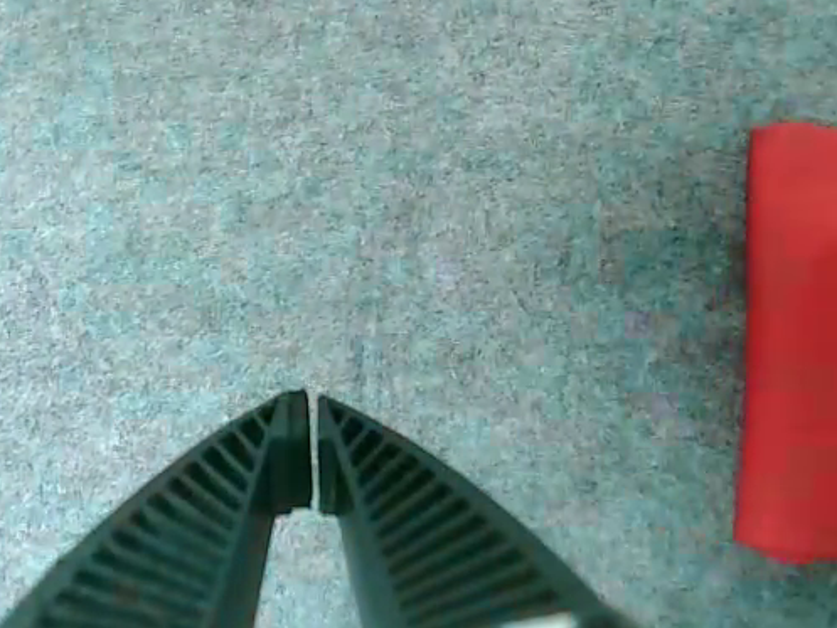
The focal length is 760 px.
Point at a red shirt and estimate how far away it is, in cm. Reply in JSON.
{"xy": [817, 352], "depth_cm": 25.9}
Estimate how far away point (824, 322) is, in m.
0.26
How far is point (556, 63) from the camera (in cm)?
31.3
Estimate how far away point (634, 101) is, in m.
0.30
